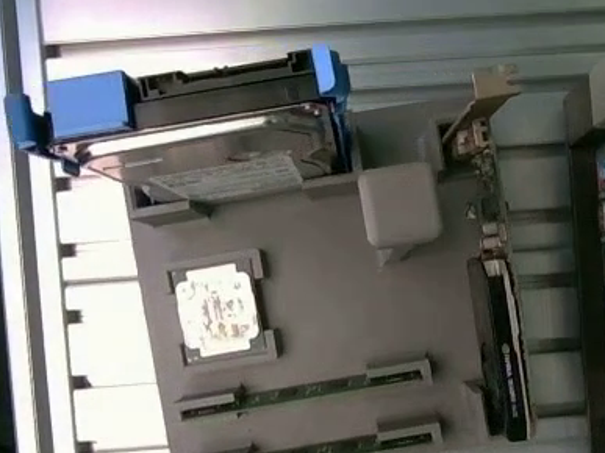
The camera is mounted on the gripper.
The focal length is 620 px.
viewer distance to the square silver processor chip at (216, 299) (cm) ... 34.8
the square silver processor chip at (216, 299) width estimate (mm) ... 44
